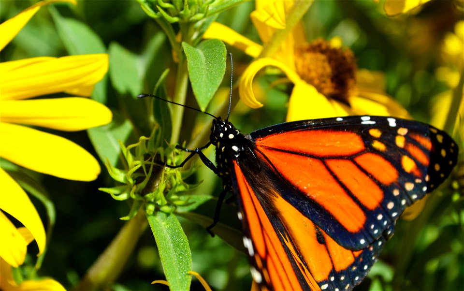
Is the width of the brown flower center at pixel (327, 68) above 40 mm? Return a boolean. False
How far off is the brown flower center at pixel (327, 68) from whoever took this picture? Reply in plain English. The brown flower center at pixel (327, 68) sits 0.213 m from the camera.
